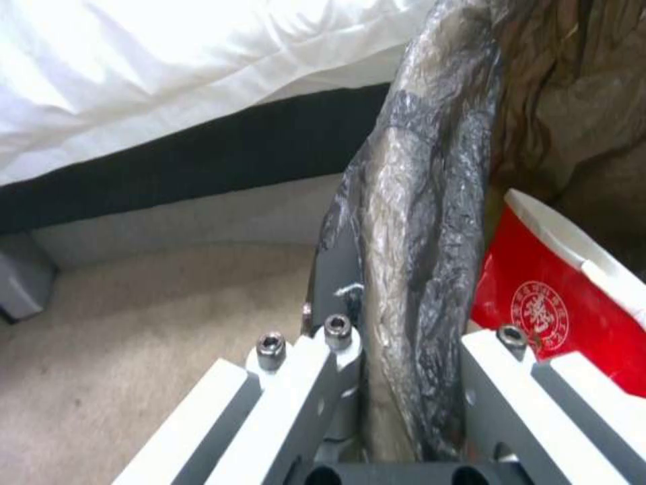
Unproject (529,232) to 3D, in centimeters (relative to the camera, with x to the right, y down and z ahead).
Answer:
(14.1, -0.7, 22.6)

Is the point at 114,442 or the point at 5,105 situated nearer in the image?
the point at 5,105

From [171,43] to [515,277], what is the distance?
400 mm

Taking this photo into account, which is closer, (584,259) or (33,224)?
(584,259)

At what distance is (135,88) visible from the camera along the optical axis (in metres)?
0.40

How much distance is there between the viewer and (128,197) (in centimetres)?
53.5

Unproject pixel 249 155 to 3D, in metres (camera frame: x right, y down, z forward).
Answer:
(-0.124, -0.111, 0.544)

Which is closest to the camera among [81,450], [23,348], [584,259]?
[584,259]

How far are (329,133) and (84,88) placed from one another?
0.34 meters

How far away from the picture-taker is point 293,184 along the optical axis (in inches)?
25.25

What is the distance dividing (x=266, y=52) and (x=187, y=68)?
0.321 ft

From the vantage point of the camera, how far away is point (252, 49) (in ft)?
1.33

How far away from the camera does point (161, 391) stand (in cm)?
56.1

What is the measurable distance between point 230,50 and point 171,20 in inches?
2.67

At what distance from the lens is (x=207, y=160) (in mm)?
532

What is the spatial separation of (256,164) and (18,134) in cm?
30.5

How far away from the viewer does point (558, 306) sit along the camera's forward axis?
216 mm

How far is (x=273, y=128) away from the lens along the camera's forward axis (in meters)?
0.52

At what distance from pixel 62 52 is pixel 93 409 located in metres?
0.41

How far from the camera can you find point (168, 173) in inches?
20.81

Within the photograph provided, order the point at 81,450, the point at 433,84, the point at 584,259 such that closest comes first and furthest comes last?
the point at 433,84
the point at 584,259
the point at 81,450

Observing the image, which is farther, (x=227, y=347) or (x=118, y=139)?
(x=227, y=347)

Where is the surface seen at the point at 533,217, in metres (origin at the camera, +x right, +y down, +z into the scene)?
(0.141, -0.014, 0.222)
